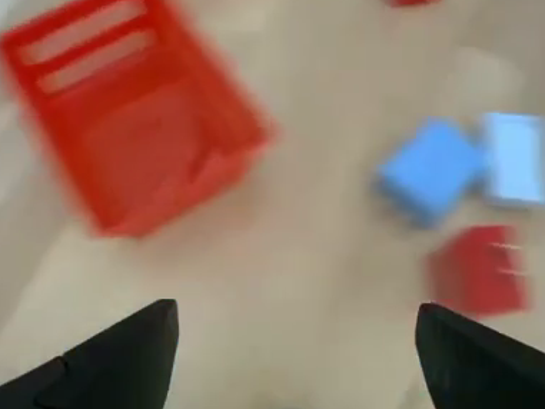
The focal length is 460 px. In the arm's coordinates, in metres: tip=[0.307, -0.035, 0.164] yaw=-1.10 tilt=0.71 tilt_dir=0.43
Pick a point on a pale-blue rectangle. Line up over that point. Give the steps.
Pale-blue rectangle: pixel (517, 160)
Going straight down, the gripper lands at: (261, 378)
Gap right in the image ≈ 0.166 m
Gap up in the image ≈ 0.132 m
Image right, in the arm's axes = (cos(yaw), sin(yaw)) = (cos(-1.10), sin(-1.10)) = (0.454, -0.891)
Image up, in the arm's axes = (-sin(yaw), cos(yaw)) = (0.891, 0.454)
Move = gap right × image right + gap up × image up = 0.166 × (0.454, -0.891) + 0.132 × (0.891, 0.454) = (0.193, -0.088) m
Goal = tip + move = (0.307, -0.035) + (0.193, -0.088) = (0.500, -0.123) m
Length of the move = √(0.193² + (-0.088)²) = 0.212 m
Already lined up (within 0.02 m)? 0.212 ≥ 0.02, so no
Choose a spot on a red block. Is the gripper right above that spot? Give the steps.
Red block: pixel (478, 269)
Going straight down, the gripper lands at: (261, 378)
Gap right in the image ≈ 0.108 m
Gap up in the image ≈ 0.048 m
Image right, in the arm's axes = (cos(yaw), sin(yaw)) = (cos(-1.10), sin(-1.10)) = (0.454, -0.891)
Image up, in the arm's axes = (-sin(yaw), cos(yaw)) = (0.891, 0.454)
Move = gap right × image right + gap up × image up = 0.108 × (0.454, -0.891) + 0.048 × (0.891, 0.454) = (0.092, -0.074) m
Goal = tip + move = (0.307, -0.035) + (0.092, -0.074) = (0.399, -0.109) m
Length of the move = √(0.092² + (-0.074)²) = 0.118 m
Lined up (within 0.02 m)? 0.118 ≥ 0.02, so no
